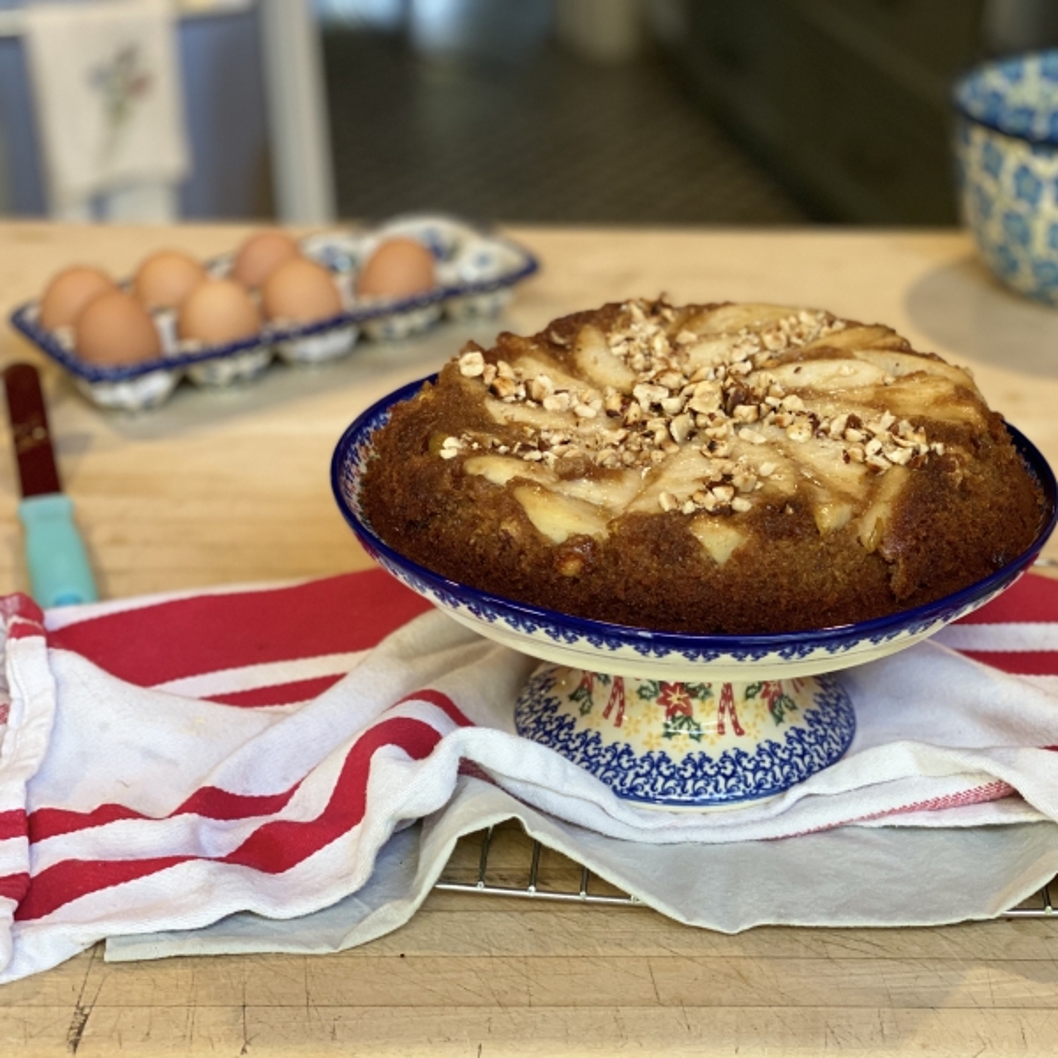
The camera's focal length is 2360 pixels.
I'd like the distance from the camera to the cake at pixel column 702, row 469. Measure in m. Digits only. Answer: 0.852
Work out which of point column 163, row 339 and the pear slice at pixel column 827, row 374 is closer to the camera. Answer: pear slice at pixel column 827, row 374
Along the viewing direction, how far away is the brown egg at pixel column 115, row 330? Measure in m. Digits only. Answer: 1.194
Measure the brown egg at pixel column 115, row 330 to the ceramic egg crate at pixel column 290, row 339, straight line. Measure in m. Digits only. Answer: 0.092
